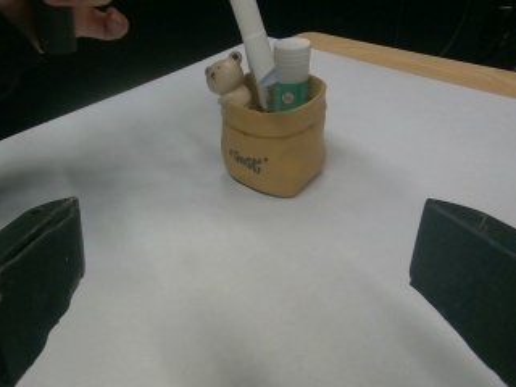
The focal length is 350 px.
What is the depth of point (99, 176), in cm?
35.3
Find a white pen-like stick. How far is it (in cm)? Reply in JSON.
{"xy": [250, 33], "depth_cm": 23.6}
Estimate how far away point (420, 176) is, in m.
0.269
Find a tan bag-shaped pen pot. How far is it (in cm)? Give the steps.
Location: (271, 141)
Opposite edges: (223, 136), (323, 136)
Apparent size = 323 - 223 = 100 px
Physical size: about 7.5 cm
Depth = focal length * physical size / apparent size = 350 * 7.5 / 100 = 26.2 cm
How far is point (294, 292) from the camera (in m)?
0.213
